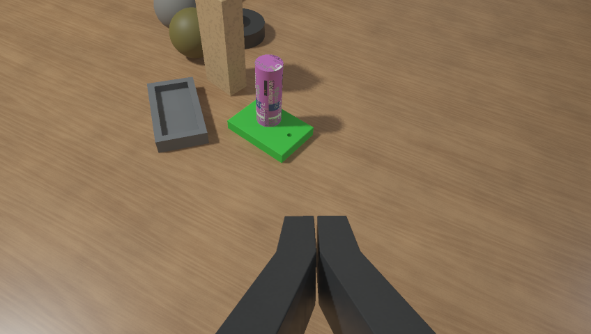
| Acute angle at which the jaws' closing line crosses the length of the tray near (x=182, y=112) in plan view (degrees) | 72° |
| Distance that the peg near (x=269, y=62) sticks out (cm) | 7 cm |
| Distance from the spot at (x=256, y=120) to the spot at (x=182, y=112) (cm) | 8 cm |
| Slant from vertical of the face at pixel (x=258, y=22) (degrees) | 90° |
